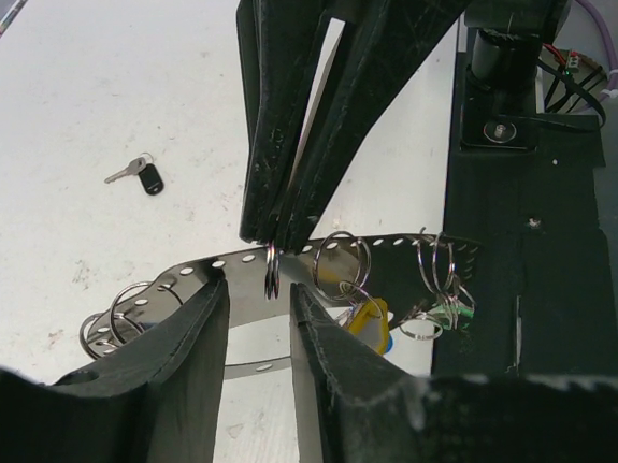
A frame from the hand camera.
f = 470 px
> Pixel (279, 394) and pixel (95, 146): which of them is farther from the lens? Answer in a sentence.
I'd go with pixel (95, 146).
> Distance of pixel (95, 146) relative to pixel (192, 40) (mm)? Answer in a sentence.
It's about 206 millimeters.
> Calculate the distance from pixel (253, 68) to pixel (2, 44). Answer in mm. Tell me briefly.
Around 789 millimeters.
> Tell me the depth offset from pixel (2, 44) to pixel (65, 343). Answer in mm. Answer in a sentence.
My estimate is -282 millimeters.
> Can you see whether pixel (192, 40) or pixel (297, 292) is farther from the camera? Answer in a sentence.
Pixel (192, 40), it's more distant.
